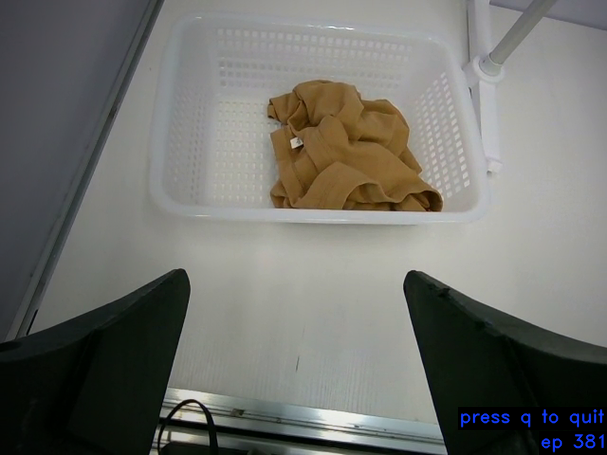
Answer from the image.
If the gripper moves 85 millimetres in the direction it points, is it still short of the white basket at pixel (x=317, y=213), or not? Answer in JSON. {"result": true}
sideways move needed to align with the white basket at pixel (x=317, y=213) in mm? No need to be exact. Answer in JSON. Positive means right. {"right_mm": 13}
